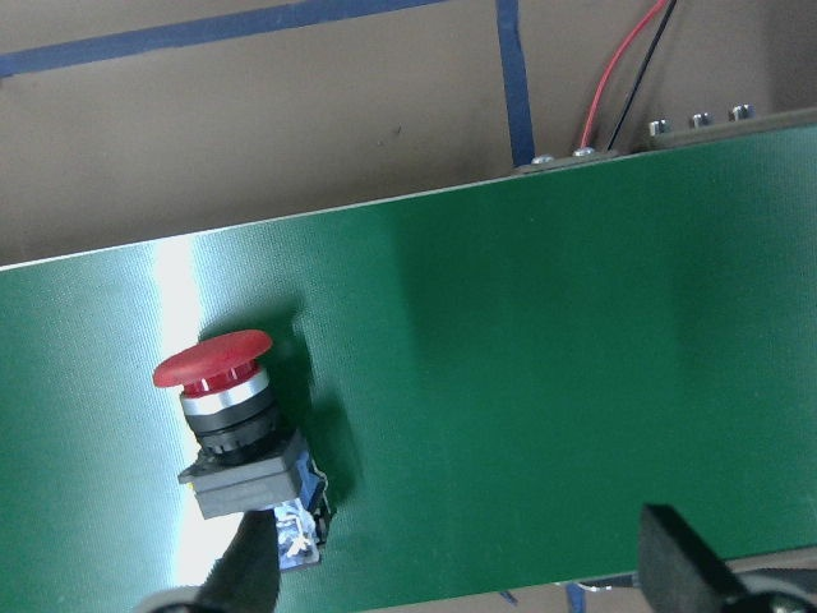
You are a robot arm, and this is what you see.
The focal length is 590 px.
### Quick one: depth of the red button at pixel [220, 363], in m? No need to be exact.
0.19

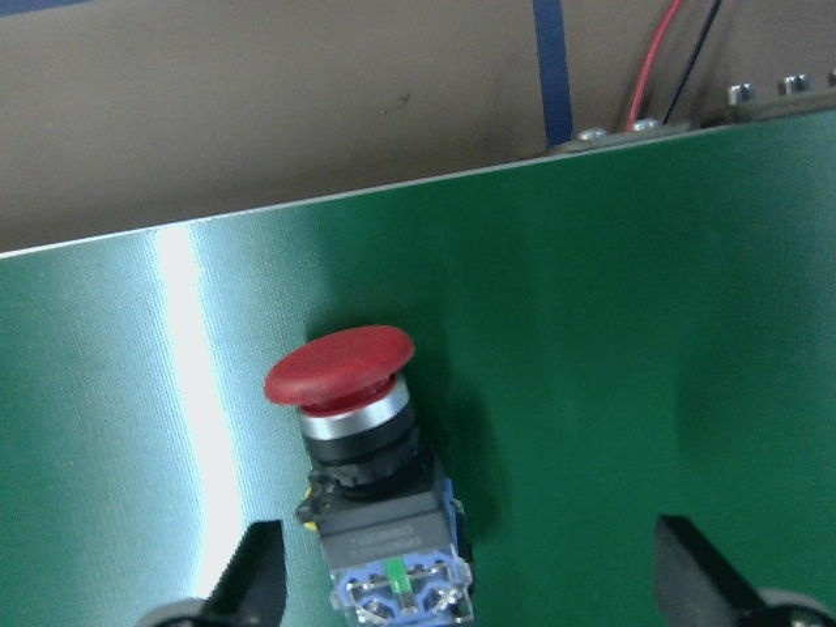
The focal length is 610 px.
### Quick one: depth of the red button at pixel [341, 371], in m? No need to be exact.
0.15

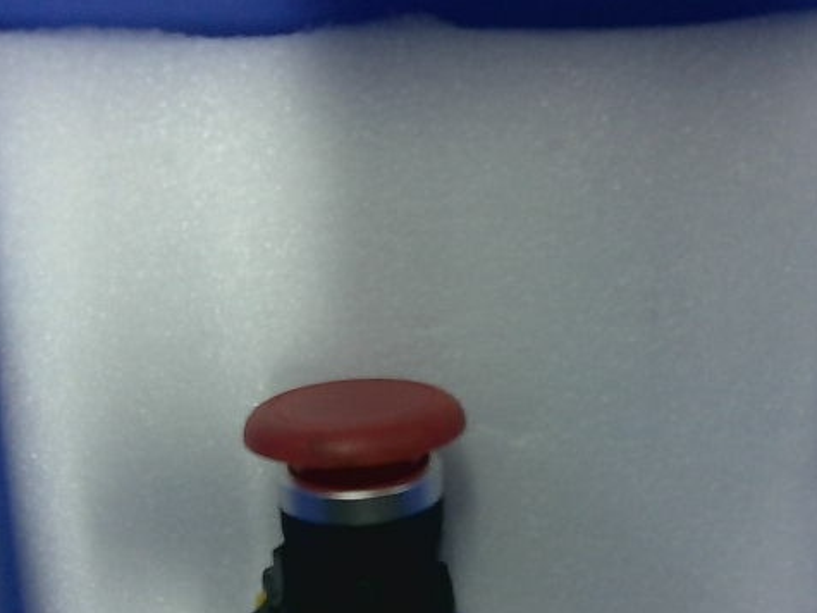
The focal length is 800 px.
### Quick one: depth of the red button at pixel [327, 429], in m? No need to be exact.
0.13

